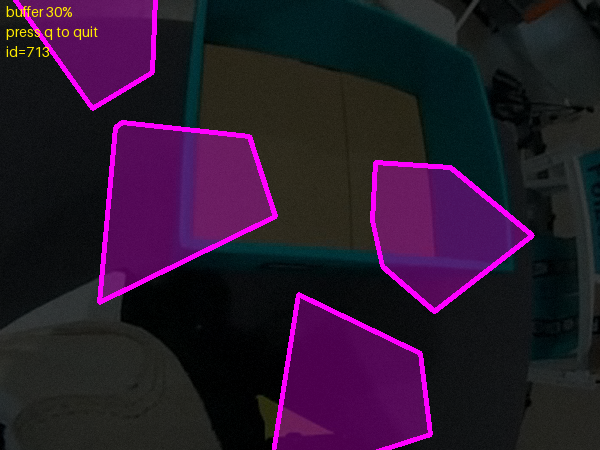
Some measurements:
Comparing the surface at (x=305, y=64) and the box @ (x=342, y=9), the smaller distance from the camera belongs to the box @ (x=342, y=9).
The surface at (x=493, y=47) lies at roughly 234.4 cm from the camera.
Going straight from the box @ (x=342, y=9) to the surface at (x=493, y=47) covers 277.2 cm.
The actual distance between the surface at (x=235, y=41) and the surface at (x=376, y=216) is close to 29.3 cm.
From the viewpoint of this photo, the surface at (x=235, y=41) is 42.6 cm away.
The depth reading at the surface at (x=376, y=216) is 47.0 cm.
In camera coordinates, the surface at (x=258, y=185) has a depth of 41.1 cm.
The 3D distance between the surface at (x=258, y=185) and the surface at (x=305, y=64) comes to 20.4 cm.
